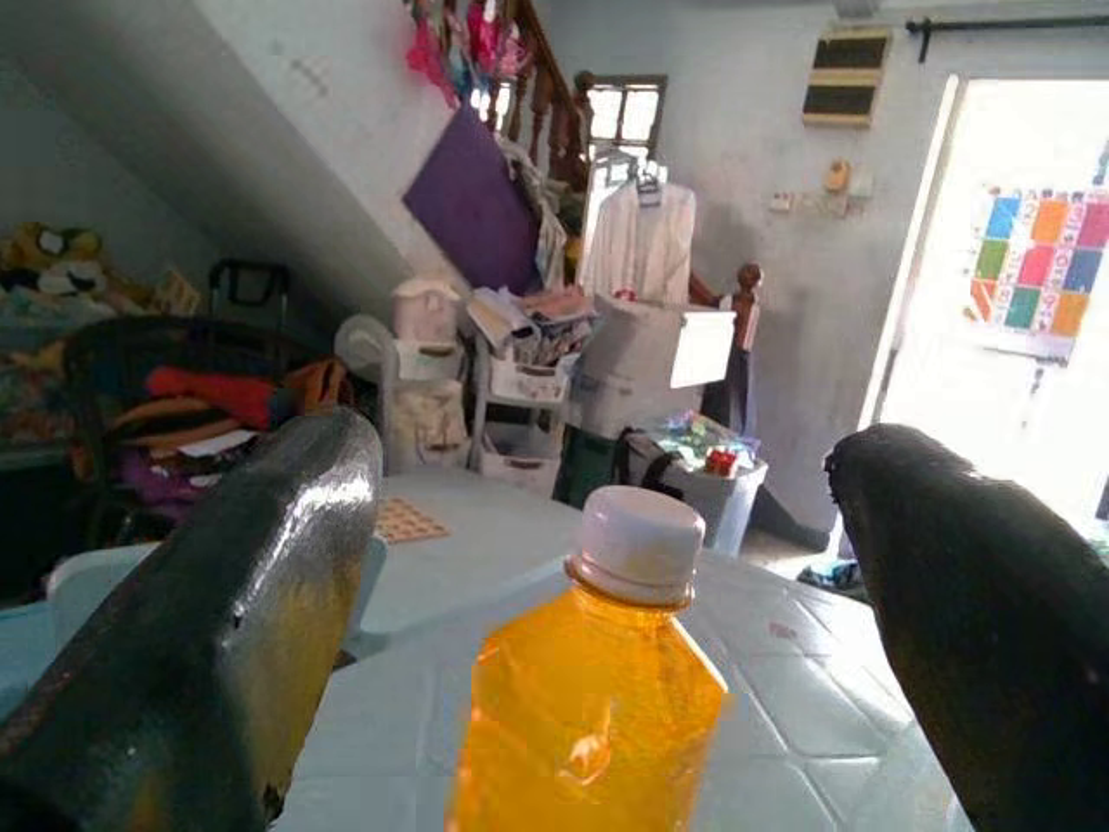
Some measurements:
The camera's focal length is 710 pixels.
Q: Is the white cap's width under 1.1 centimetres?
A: No
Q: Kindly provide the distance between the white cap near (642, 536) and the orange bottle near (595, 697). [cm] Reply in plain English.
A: It comes to 3.5 centimetres.
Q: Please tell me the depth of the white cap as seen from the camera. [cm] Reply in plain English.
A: The white cap sits about 14.4 centimetres away.
